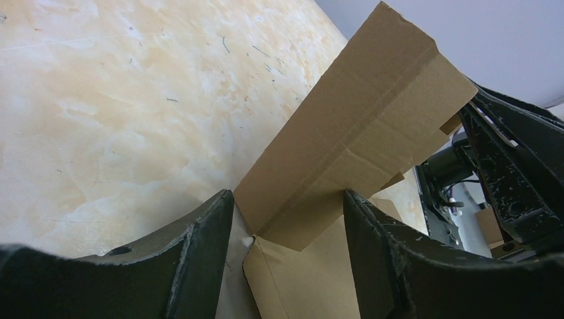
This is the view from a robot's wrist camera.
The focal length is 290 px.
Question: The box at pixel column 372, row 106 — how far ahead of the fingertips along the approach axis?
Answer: 1.5 cm

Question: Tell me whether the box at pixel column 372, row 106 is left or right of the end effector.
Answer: Right

